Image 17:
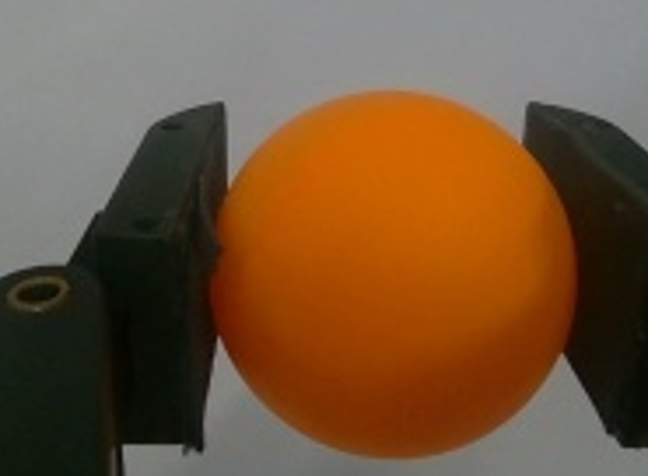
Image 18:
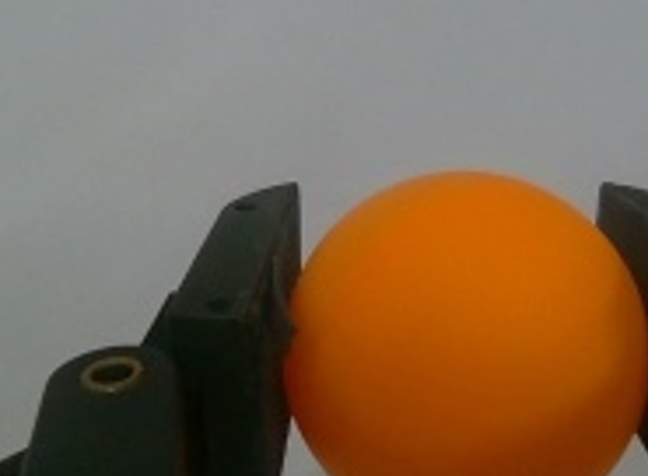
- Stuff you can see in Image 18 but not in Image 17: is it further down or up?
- Up.
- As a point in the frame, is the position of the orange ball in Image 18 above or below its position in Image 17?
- Below.
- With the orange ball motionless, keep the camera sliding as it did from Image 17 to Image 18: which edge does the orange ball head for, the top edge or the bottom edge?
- The bottom edge.
